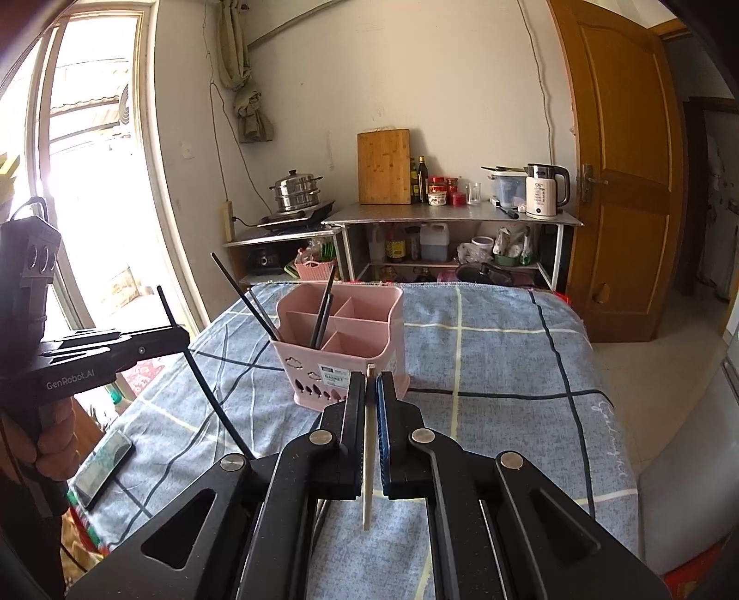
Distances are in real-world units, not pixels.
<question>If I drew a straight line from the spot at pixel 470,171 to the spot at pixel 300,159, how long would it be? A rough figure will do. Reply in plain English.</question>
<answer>About 1.0 m, straight-line.</answer>
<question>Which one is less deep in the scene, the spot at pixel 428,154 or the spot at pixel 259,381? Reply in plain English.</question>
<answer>That's the spot at pixel 259,381.</answer>
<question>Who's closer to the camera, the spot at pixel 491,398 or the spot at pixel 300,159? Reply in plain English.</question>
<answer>The spot at pixel 491,398 is closer.</answer>
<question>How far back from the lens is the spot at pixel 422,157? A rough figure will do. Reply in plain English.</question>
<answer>About 1.4 m from the camera.</answer>
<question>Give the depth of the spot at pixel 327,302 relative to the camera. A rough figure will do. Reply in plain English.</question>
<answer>Maybe 0.3 m.</answer>
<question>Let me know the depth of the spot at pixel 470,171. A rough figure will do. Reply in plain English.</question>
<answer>Its depth is about 1.4 m.</answer>
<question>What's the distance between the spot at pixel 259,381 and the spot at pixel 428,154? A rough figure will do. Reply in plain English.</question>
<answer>About 1.5 m, straight-line.</answer>
